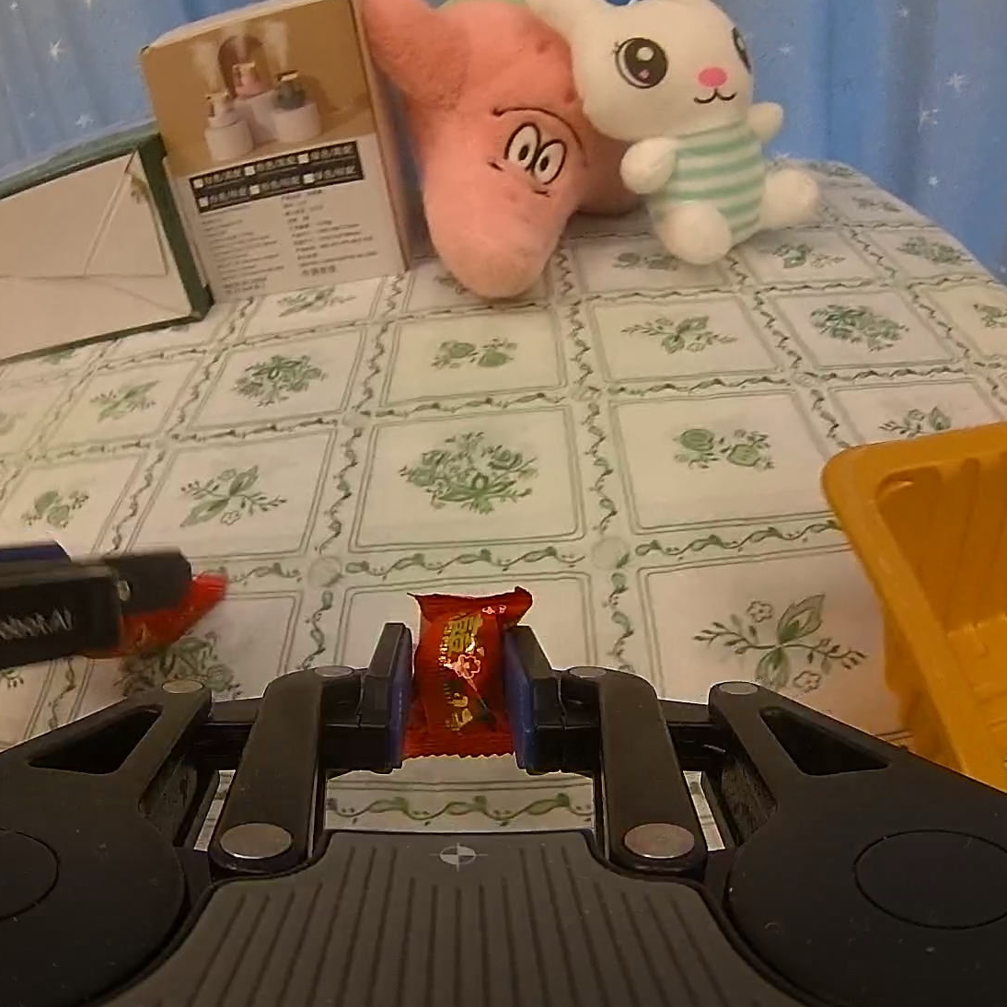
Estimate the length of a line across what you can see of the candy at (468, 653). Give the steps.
Physical size ~ 3.4 cm
Edge pixels: (461, 757), (473, 597)
Size in pixels = sqrt((473 - 461)**2 + (757 - 597)**2) = 160 px
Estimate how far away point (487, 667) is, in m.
0.133
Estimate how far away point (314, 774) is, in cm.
6.9
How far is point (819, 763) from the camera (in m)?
0.072
